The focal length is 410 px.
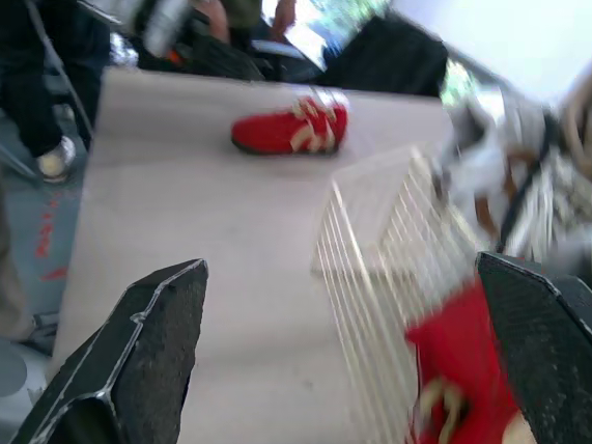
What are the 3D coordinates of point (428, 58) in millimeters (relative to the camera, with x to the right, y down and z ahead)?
(288, -355, 871)

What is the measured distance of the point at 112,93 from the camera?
56.8cm

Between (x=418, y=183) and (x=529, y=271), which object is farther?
(x=418, y=183)

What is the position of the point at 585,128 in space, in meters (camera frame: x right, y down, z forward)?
(0.184, -0.060, 0.250)

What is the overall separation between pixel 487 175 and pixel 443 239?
0.176ft

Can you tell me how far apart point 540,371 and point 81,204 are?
1.378ft

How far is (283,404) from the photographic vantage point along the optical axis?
286 millimetres

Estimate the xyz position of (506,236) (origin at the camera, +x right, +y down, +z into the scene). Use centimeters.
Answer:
(14.0, 0.9, 26.4)

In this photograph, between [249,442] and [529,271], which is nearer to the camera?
[529,271]

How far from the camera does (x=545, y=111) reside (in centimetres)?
25.5

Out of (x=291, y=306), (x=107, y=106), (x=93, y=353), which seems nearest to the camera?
(x=93, y=353)

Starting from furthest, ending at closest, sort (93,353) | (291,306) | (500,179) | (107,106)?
(107,106) > (291,306) > (500,179) > (93,353)

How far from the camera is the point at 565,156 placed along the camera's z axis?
0.253 meters

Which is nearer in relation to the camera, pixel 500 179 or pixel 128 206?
pixel 500 179

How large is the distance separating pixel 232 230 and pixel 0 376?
25.4cm

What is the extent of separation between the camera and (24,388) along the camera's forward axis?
15.36 inches

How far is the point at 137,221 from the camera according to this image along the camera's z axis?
1.296 feet

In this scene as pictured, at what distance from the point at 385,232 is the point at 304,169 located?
0.170m

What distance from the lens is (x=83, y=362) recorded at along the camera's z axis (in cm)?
6.3

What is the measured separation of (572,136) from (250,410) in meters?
0.280

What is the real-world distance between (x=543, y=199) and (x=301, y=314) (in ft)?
0.669

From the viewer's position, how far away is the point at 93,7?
0.341 m

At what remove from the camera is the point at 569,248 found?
18.7 cm
